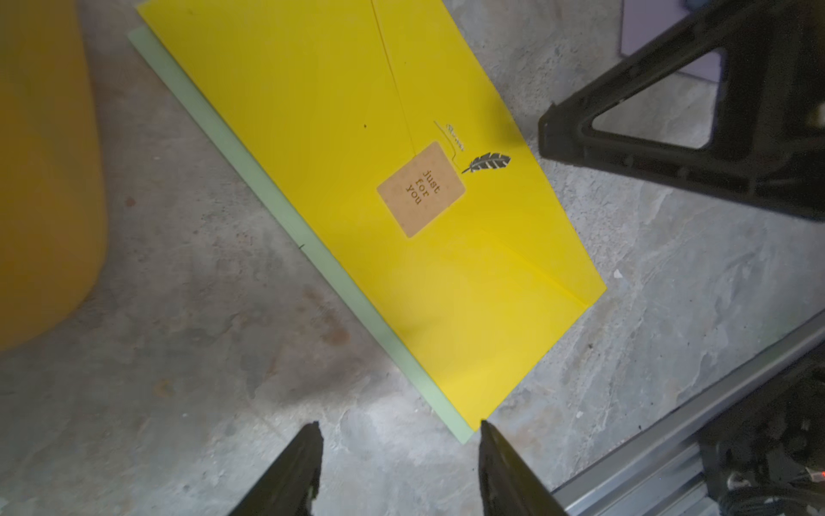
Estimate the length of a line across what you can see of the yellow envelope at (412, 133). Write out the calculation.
Physical size ≈ 10.9 cm
Edge pixels: (305, 220), (486, 75)
Apparent size = √((486 - 305)² + (220 - 75)²) = 232 px
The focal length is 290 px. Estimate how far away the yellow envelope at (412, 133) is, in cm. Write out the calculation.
Distance from the camera = focal length · physical size / apparent size = 290 · 10.9 / 232 = 13.6 cm
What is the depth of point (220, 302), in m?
0.120
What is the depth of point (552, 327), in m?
0.164
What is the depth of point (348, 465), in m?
0.140
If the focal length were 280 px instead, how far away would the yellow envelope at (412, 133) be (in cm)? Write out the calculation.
Distance from the camera = focal length · physical size / apparent size = 280 · 10.9 / 232 = 13.2 cm
